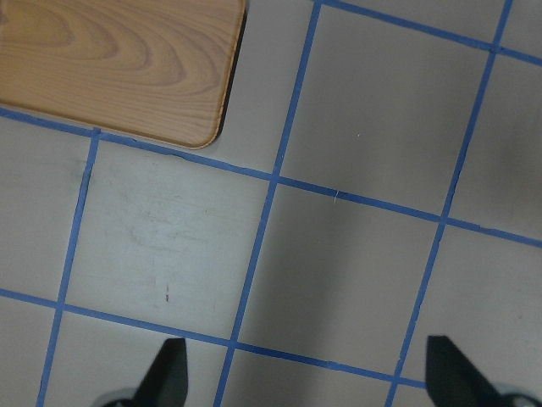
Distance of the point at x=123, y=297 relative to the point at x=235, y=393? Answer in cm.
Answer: approx 20.8 cm
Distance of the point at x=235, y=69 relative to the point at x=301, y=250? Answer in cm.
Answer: approx 25.7 cm
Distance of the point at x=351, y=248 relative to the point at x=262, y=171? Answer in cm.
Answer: approx 16.3 cm
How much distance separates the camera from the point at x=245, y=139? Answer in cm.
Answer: About 52.2 cm.
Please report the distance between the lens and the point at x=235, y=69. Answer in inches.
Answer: Close to 20.2 in.
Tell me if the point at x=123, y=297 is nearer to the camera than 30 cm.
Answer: No.
